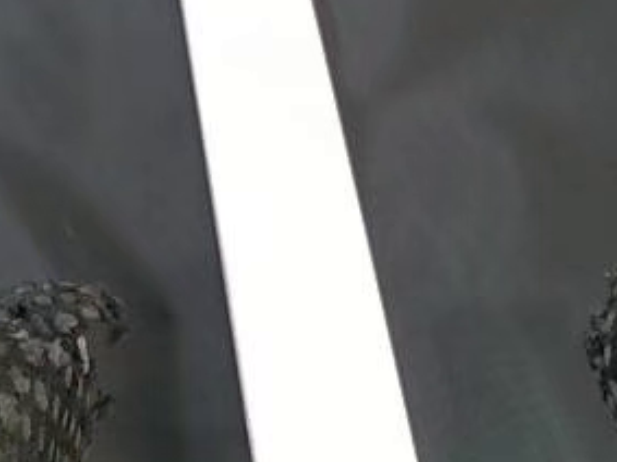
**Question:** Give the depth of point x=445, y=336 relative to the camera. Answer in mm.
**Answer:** Approximately 179 millimetres.

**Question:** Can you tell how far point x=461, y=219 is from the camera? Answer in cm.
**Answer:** Approximately 20 centimetres.

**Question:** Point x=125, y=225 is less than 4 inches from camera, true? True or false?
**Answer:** False.

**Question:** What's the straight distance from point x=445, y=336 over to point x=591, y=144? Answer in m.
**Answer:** Approximately 0.07 metres.

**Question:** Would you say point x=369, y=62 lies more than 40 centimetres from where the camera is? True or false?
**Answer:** False.

